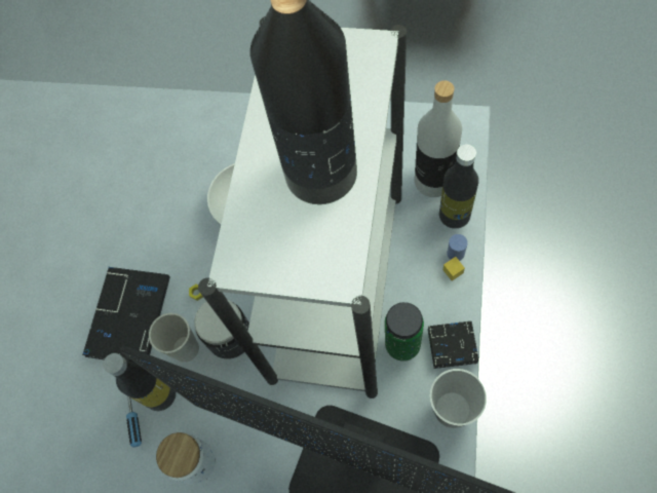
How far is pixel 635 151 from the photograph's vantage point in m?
2.126

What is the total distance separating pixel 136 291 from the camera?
4.371ft

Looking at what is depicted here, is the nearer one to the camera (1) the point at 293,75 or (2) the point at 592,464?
(1) the point at 293,75

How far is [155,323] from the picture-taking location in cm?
121.0

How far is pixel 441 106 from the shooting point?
3.714 feet

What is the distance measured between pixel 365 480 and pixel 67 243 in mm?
730

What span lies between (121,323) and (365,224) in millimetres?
663

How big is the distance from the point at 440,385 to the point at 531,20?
5.249ft

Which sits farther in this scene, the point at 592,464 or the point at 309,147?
the point at 592,464

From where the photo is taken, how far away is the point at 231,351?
1.239 meters

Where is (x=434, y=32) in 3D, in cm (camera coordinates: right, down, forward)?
(35.1, -70.7, 235.5)

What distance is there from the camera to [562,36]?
90.87 inches

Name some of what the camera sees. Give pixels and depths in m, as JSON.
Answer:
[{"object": "box", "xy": [453, 344], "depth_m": 1.232}, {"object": "jar", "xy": [185, 458], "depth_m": 1.111}, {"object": "bottle", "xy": [436, 142], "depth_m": 1.197}]

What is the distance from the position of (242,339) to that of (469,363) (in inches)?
17.48

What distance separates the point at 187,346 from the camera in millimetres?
1209

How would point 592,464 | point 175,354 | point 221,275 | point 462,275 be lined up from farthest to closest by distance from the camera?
point 592,464 → point 462,275 → point 175,354 → point 221,275

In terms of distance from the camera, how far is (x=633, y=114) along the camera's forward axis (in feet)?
7.137

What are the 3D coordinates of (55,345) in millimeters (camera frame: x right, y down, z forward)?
(-504, 183, 1319)
